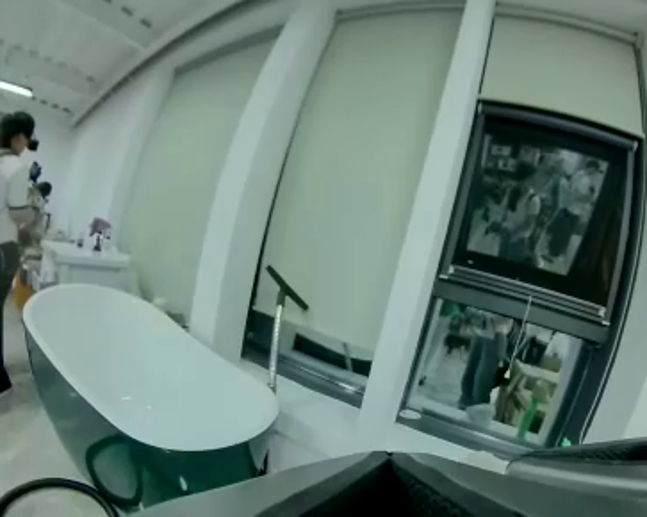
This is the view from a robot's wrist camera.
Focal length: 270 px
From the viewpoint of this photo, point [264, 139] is 1.35 metres away.
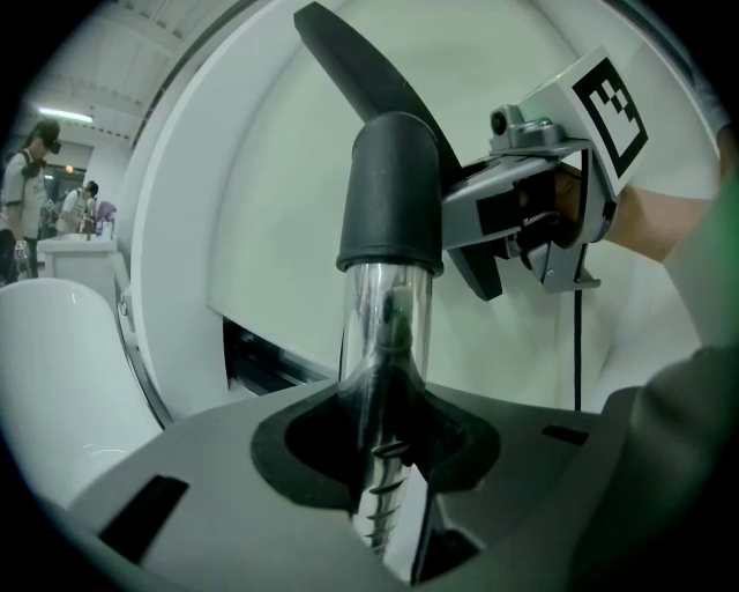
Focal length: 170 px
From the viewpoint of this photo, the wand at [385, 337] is 0.07 metres away.
